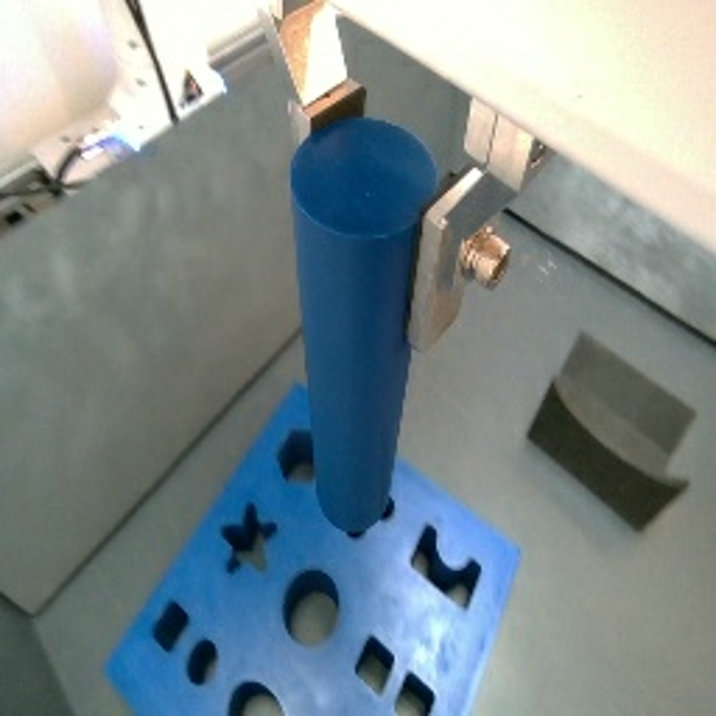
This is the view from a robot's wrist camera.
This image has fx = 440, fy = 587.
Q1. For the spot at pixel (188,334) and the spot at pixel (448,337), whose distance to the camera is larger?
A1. spot at pixel (448,337)

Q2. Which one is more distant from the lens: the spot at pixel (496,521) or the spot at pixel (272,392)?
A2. spot at pixel (272,392)

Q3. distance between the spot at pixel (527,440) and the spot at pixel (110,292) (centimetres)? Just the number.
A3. 42.2

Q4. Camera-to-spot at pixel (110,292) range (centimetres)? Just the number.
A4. 40.0

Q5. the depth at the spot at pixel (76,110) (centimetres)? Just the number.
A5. 80.3

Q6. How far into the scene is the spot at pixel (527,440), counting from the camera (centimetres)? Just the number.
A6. 45.3

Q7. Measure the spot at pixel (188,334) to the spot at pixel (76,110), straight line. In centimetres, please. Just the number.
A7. 59.7

